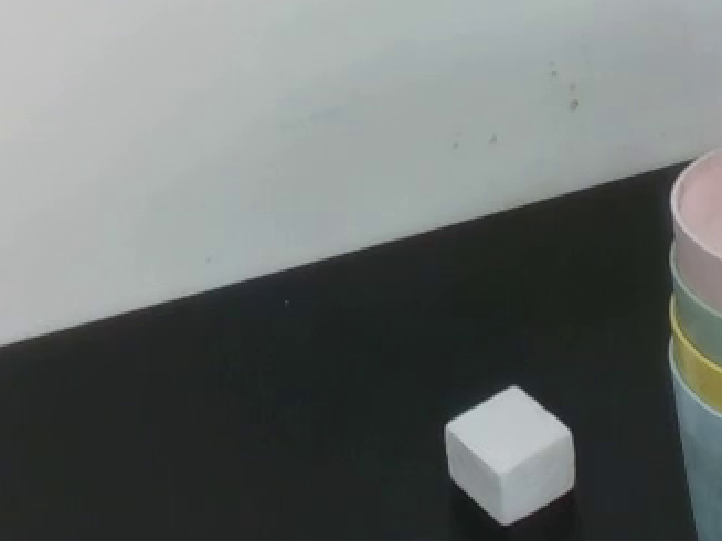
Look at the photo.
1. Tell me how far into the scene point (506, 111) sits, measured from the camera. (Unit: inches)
Point (506, 111) sits about 25.6 in away.
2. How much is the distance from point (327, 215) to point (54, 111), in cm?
Best guess: 14.0 cm.
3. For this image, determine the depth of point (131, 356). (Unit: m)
That's 0.618 m.
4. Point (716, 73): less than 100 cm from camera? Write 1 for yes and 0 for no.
1
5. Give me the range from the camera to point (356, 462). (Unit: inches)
Around 21.1 in.
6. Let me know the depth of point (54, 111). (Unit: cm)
58.2 cm.
